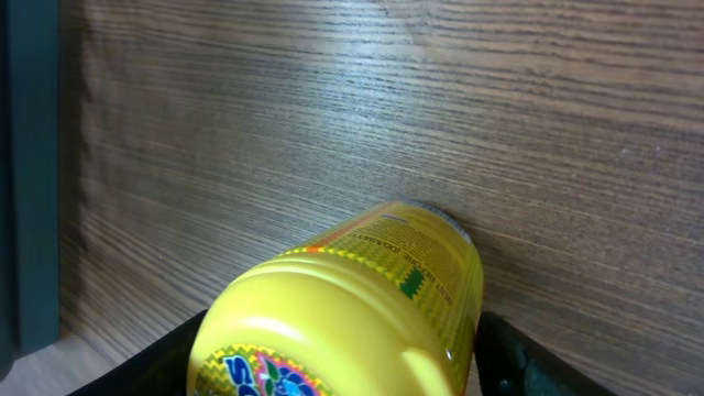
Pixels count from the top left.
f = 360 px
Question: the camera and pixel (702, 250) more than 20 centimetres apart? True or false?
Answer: false

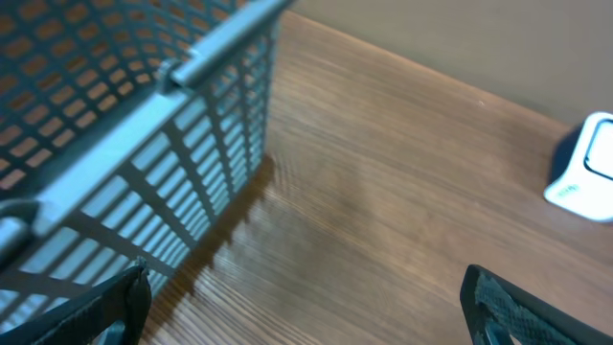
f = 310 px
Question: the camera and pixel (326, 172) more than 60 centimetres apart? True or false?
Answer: false

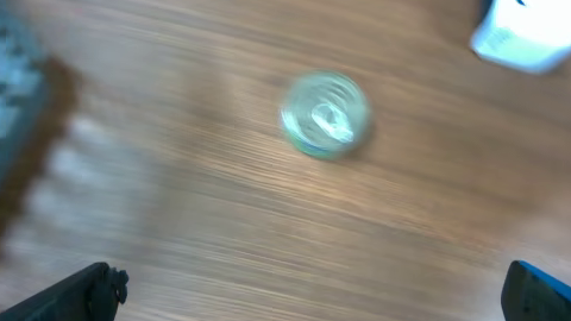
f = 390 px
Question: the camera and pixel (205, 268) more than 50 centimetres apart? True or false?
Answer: false

